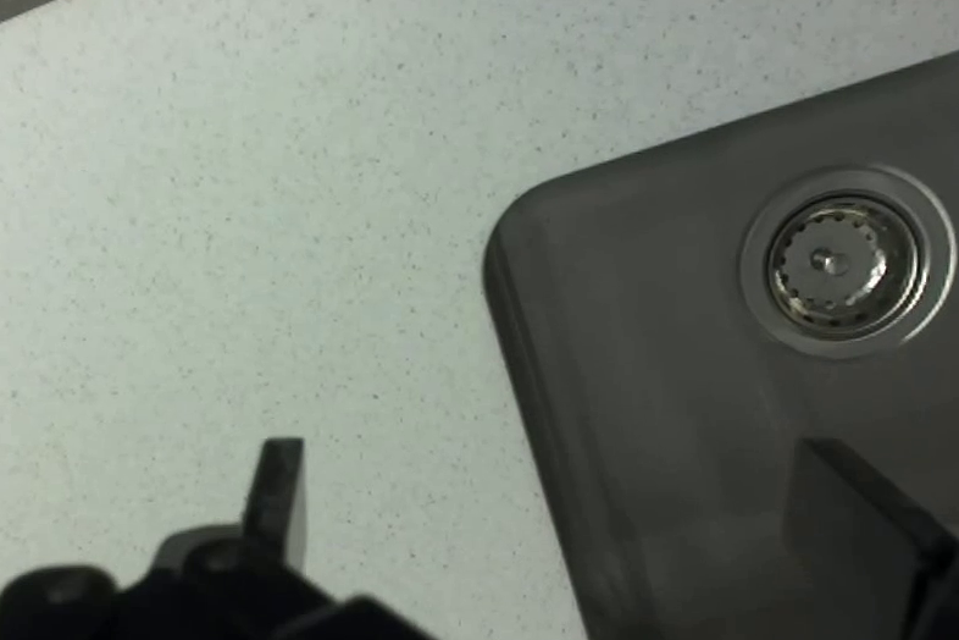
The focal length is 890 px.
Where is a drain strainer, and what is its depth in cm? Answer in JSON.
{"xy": [849, 244], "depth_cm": 54.2}
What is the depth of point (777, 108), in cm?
37.5
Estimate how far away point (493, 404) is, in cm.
42.8
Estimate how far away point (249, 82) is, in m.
0.416
